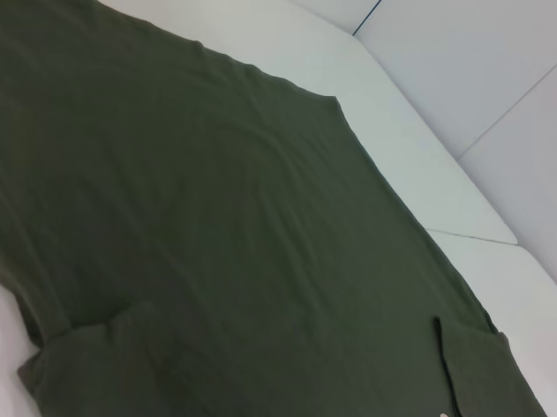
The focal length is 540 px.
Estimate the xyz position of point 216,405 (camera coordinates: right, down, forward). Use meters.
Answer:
(-0.035, 0.112, 0.307)

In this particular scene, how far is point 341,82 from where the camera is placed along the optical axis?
2.977 ft

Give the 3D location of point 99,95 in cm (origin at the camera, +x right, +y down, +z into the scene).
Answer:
(-15.0, -9.5, 45.2)

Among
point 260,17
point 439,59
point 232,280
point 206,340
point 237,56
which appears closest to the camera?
point 206,340

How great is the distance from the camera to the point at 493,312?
63.7 cm

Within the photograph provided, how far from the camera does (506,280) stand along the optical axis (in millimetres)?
740

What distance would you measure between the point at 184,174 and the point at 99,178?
0.081 metres

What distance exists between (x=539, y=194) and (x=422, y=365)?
1.834 feet

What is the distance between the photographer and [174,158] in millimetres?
454

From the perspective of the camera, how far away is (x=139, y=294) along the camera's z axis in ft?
1.071

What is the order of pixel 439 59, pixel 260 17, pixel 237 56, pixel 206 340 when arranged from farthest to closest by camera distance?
pixel 439 59, pixel 260 17, pixel 237 56, pixel 206 340

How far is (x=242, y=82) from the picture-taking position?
25.55 inches

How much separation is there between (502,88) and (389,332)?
0.663 m

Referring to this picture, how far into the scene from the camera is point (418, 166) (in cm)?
85.6

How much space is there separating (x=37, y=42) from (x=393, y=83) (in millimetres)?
806

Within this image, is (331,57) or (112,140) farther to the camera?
(331,57)

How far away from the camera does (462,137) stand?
1010 millimetres

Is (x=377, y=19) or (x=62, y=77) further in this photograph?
(x=377, y=19)

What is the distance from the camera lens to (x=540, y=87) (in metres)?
0.919

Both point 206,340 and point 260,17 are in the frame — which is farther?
point 260,17

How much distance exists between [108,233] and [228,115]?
25.6cm

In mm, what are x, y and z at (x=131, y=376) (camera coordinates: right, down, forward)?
(-77, 88, 281)

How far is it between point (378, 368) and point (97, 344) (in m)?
0.234
